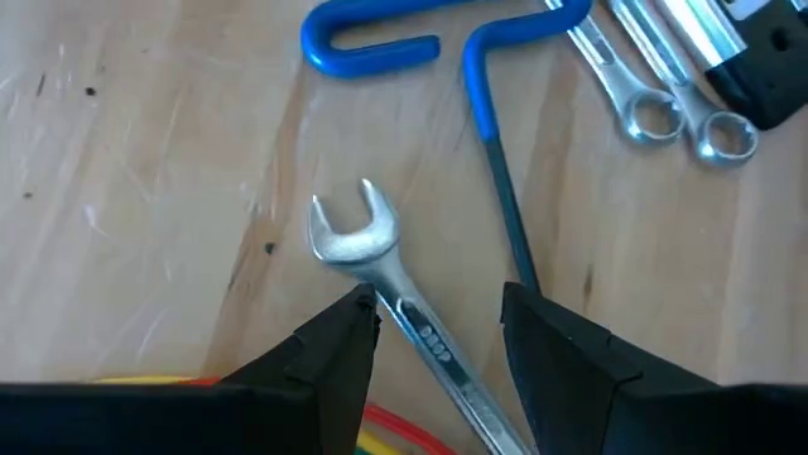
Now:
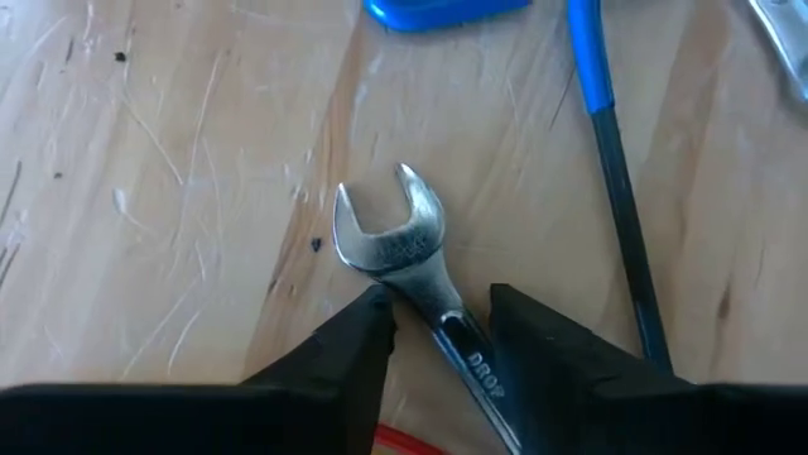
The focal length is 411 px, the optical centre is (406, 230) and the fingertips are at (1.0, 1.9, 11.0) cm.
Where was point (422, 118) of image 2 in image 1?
[354, 144]
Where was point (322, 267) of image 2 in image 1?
[275, 266]
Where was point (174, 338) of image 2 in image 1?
[142, 335]
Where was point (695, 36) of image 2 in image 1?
[556, 87]
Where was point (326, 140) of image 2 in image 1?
[275, 163]
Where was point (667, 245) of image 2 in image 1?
[545, 242]
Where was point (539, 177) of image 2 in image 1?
[447, 189]
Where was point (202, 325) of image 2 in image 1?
[168, 321]
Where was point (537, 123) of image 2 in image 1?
[444, 148]
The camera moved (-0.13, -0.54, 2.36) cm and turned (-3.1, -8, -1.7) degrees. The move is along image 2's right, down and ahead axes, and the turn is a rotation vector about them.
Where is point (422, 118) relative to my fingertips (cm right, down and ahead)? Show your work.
In image 1: (354, 144)
Lens distortion: small
With the camera's turn undone = (354, 144) rotated by (3.1, 8, 1.7) degrees = (414, 121)
Disparity in x = 414 - 422 = -8 px, too small to triangulate
Depth by eye ≈ 9.6 cm
Right of the camera = (x - centre x) * depth / focal length = (422 - 406) * 9.6 / 411 = 0.4 cm
Down from the camera = (y - centre y) * depth / focal length = (118 - 230) * 9.6 / 411 = -2.6 cm
Offset = (right, down, depth) - fingertips = (0.4, -2.6, 9.6) - (1.0, 1.9, 11.0) = (-0.6, -4.5, -1.4) cm
Would closing now pinch that exact spot? no
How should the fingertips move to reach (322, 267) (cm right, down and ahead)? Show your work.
In image 1: (275, 266)
Lens distortion: small
With the camera's turn undone = (275, 266) rotated by (3.1, 8, 1.7) degrees = (336, 240)
Disparity in y = 240 - 267 = -27 px
Pixels from centre = 240 - 230 = 10 px
Depth = (focal length * move down - pixels from centre * move ahead) / disparity = (411 * (-0.54) - 10 * 2.36) / (-27) = (-221.94 - 23.6) / (-27) = -245.54 / (-27) = 9.1 cm
Right of the camera = (x - centre x) * depth / focal length = (322 - 406) * 9.1 / 411 = -1.9 cm
Down from the camera = (y - centre y) * depth / focal length = (267 - 230) * 9.1 / 411 = 0.8 cm
Offset = (right, down, depth) - fingertips = (-1.9, 0.8, 9.1) - (1.0, 1.9, 11.0) = (-2.9, -1.1, -1.9) cm
Would closing now pinch that exact spot? maybe
